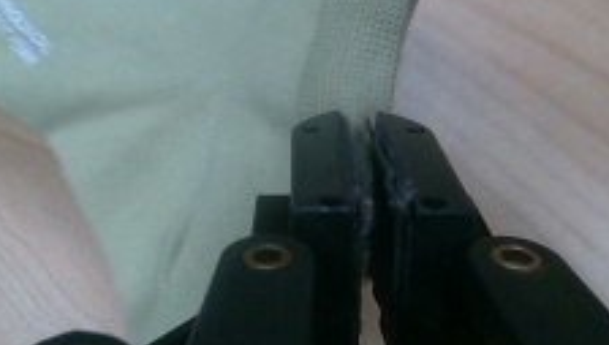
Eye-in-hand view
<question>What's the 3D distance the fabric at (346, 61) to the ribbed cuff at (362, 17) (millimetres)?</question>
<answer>Around 8 mm</answer>
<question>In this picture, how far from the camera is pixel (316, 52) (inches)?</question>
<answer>Around 3.9 in</answer>
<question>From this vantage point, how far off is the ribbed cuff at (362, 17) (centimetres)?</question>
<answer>Around 9.6 cm</answer>
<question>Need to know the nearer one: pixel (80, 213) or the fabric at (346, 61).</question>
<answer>The fabric at (346, 61)</answer>
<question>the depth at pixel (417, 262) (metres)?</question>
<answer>Around 0.074 m</answer>
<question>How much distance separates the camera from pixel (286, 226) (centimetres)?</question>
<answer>Around 7.6 cm</answer>
